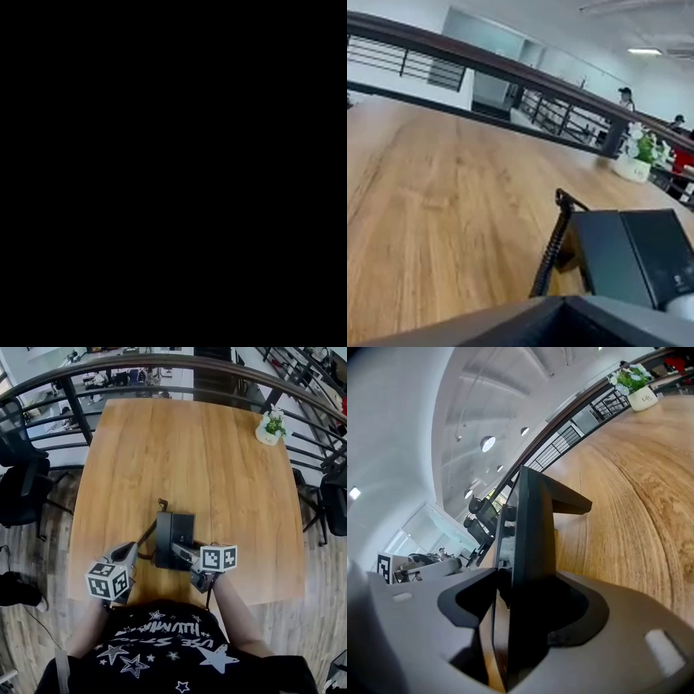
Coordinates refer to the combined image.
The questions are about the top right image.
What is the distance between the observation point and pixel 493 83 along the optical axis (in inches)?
241.83

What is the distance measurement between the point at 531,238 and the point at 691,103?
5858 millimetres

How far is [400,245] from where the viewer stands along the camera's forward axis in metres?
0.244

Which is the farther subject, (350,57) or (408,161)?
(350,57)

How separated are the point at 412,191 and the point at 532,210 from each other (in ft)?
0.613

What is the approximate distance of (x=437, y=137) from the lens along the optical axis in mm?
559

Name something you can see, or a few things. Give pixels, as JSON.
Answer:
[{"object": "telephone", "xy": [642, 253]}]

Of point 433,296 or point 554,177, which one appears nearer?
point 433,296

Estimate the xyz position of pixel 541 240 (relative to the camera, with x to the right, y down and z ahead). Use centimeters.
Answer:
(2.7, 9.2, 33.6)

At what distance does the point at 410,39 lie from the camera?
73.3cm

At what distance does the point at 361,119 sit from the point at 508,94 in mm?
6100

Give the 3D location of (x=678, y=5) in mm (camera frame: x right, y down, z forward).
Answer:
(2861, -3174, 3569)

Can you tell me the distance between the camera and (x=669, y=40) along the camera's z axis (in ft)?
15.385

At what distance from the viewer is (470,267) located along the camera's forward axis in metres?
0.252

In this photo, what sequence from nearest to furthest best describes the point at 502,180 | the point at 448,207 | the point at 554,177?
1. the point at 448,207
2. the point at 502,180
3. the point at 554,177

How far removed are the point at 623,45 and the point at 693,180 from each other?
5447 millimetres

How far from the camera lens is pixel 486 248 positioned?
28.5 centimetres

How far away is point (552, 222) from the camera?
0.391 metres
